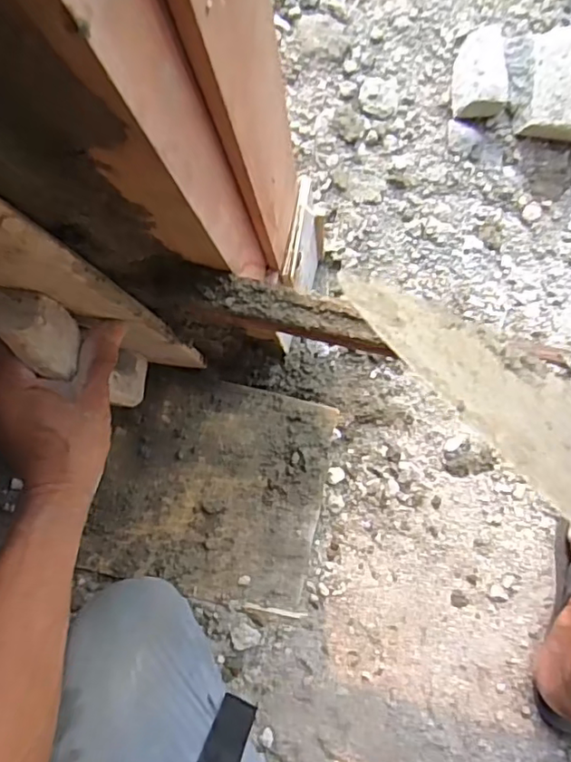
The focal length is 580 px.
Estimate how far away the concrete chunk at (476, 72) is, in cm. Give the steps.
Endpoints: (480, 27), (483, 118)
True size ≈ 10.1 cm
Size in the image = sqrt((483 - 480)^2 + (118 - 27)^2) = 91 px
Distance = focal length * true size / size in the image = 580 * 10.1 / 91 = 64.4 cm
